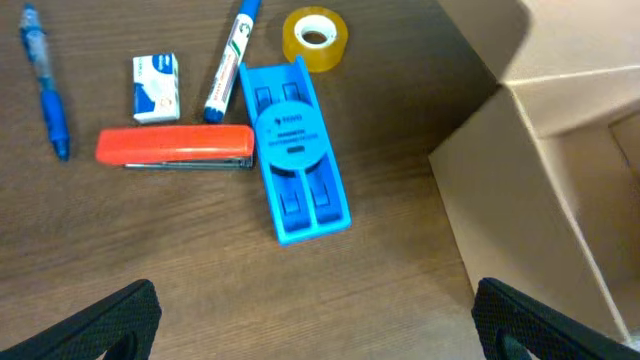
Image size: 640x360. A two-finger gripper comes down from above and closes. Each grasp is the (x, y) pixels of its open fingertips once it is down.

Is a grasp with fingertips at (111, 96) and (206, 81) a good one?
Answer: Yes

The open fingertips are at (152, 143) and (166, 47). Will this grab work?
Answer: No

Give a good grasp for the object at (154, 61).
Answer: [[124, 96], [194, 90]]

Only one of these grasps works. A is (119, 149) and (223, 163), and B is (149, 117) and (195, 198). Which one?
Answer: B

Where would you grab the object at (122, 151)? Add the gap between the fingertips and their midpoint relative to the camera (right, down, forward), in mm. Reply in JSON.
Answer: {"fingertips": [[180, 123], [184, 192]], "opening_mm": 54, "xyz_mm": [-101, -18, 236]}

